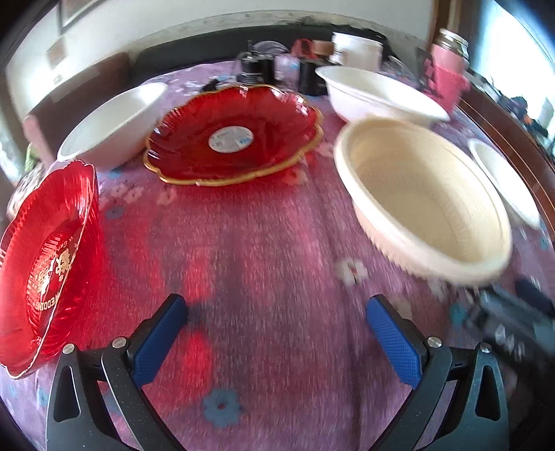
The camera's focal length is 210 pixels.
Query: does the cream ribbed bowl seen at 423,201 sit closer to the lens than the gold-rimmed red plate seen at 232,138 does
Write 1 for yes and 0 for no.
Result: 1
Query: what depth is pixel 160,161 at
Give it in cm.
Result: The depth is 15.1 centimeters.
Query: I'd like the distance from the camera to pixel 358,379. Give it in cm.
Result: Its depth is about 8.5 centimeters.
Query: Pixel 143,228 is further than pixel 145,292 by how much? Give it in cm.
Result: That's about 2.6 centimeters.
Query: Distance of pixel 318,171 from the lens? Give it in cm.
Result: Roughly 16.6 centimeters from the viewpoint.
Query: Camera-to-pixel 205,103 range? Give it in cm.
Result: Its depth is about 19.2 centimeters.
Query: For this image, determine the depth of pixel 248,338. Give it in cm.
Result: It's roughly 9.9 centimeters from the lens.
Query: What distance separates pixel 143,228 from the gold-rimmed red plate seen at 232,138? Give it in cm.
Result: They're about 11.7 centimeters apart.
